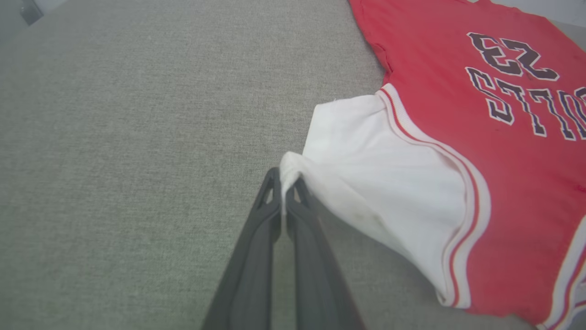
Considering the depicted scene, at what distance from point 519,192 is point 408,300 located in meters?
0.113

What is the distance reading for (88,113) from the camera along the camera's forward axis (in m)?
0.164

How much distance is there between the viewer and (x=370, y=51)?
0.743ft

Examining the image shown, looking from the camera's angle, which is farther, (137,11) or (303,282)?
(137,11)

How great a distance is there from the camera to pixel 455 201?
13.7cm

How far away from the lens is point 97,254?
0.399ft

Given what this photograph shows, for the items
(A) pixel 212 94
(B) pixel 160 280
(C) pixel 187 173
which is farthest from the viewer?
(A) pixel 212 94

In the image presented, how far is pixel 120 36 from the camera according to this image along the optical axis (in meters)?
0.222

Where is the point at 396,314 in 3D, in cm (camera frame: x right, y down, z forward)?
(5.7, 8.7, 11.9)

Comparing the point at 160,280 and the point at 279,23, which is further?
the point at 279,23

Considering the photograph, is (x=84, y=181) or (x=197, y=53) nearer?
(x=84, y=181)

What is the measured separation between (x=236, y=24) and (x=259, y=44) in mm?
49

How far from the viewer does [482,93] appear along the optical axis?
0.669 feet

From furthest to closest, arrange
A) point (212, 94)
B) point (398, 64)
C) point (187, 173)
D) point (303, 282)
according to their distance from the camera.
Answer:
point (398, 64) > point (212, 94) > point (187, 173) > point (303, 282)

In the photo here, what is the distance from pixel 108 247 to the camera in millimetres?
123

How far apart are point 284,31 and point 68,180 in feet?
0.742

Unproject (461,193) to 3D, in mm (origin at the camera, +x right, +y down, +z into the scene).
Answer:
(108, 23, 140)

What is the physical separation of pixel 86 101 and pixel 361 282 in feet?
0.782

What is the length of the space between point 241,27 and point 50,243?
0.787ft

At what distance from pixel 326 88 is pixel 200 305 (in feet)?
0.578

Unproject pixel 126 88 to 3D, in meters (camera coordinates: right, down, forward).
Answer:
(-0.137, -0.057, 0.179)

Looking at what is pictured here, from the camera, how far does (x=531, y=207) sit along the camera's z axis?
0.143 meters

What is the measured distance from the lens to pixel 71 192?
0.440 feet
